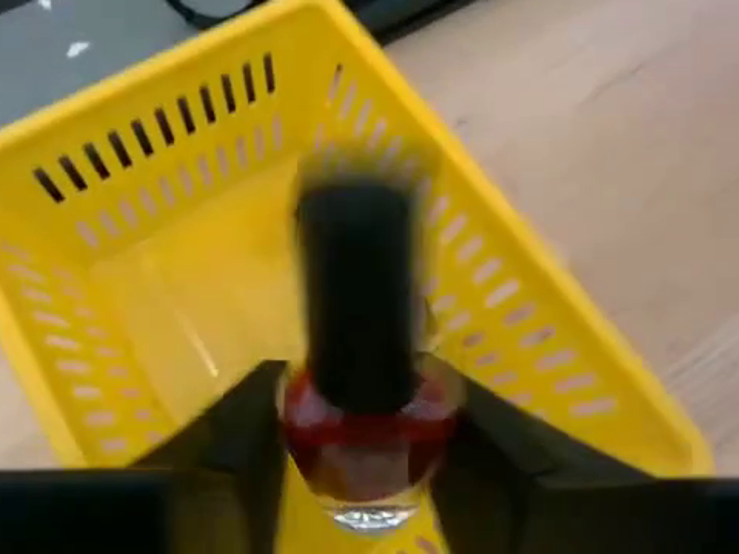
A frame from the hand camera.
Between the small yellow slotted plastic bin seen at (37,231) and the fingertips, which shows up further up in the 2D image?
the small yellow slotted plastic bin seen at (37,231)

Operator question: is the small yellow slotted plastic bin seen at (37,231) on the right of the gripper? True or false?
false

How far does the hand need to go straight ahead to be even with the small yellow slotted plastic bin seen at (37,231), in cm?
4.0 cm

